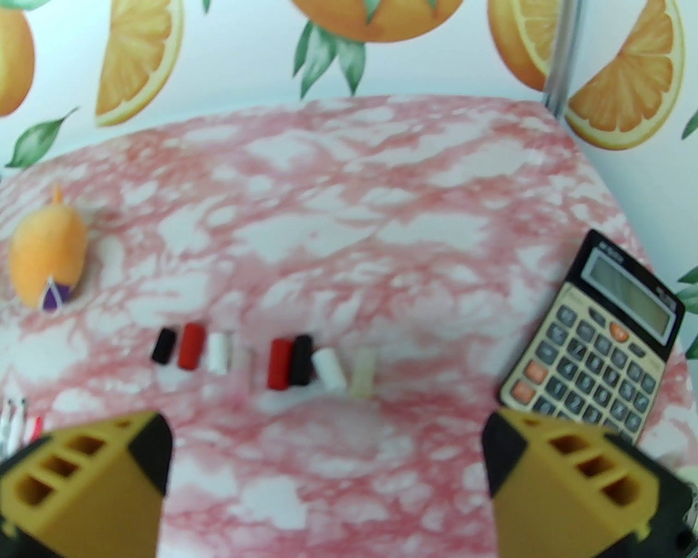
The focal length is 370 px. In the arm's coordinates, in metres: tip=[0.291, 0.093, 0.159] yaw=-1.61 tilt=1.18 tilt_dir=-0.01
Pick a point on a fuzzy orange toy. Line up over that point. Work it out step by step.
Fuzzy orange toy: pixel (47, 250)
Where the gripper would land: (350, 485)
Gap right in the picture ≈ -0.269 m
Gap up in the picture ≈ 0.157 m
Picture right, in the arm's axes = (cos(yaw), sin(yaw)) = (cos(-1.61), sin(-1.61)) = (-0.039, -0.999)
Picture up, in the arm's axes = (-sin(yaw), cos(yaw)) = (0.999, -0.039)
Move = gap right × picture right + gap up × picture up = -0.269 × (-0.039, -0.999) + 0.157 × (0.999, -0.039) = (0.167, 0.263) m
New position = tip + move = (0.291, 0.093) + (0.167, 0.263) = (0.458, 0.356) m
Length of the move = √(0.167² + 0.263²) = 0.312 m
Lined up already (within 0.02 m)? 0.312 ≥ 0.02, so no
